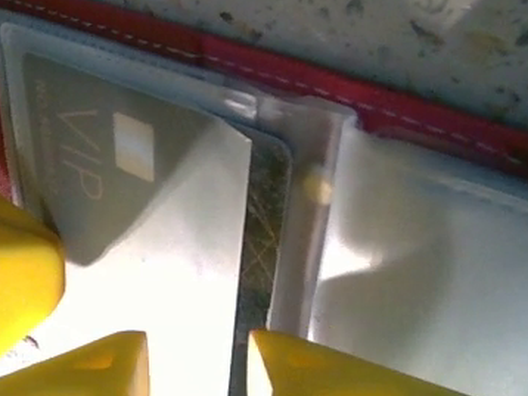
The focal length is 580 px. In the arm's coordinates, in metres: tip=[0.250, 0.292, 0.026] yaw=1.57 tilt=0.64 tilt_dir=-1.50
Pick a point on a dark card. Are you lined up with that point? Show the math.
Dark card: pixel (258, 258)
Spot straight below the gripper: (232, 322)
Error right in the image ~ 0.004 m
Error up in the image ~ 0.016 m
Image right, in the arm's axes = (cos(yaw), sin(yaw)) = (cos(1.57), sin(1.57)) = (0.001, 1.000)
Image up, in the arm's axes = (-sin(yaw), cos(yaw)) = (-1.000, 0.001)
Move = error right * image right + error up * image up = 0.004 * (0.001, 1.000) + 0.016 * (-1.000, 0.001) = (-0.016, 0.004) m
Goal = tip + move = (0.250, 0.292) + (-0.016, 0.004) = (0.234, 0.296) m
Length of the move = sqrt((-0.016)**2 + 0.004**2) = 0.016 m
Lined up (within 0.02 m)? 0.016 < 0.02, so yes
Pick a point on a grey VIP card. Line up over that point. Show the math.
Grey VIP card: pixel (121, 164)
Spot straight below the gripper: (232, 322)
Error right in the image ~ -0.023 m
Error up in the image ~ 0.024 m
Image right, in the arm's axes = (cos(yaw), sin(yaw)) = (cos(1.57), sin(1.57)) = (0.001, 1.000)
Image up, in the arm's axes = (-sin(yaw), cos(yaw)) = (-1.000, 0.001)
Move = error right * image right + error up * image up = -0.023 * (0.001, 1.000) + 0.024 * (-1.000, 0.001) = (-0.024, -0.023) m
Goal = tip + move = (0.250, 0.292) + (-0.024, -0.023) = (0.226, 0.269) m
Length of the move = sqrt((-0.024)**2 + (-0.023)**2) = 0.033 m
Lined up before the move (within 0.02 m)? 0.033 >= 0.02, so no
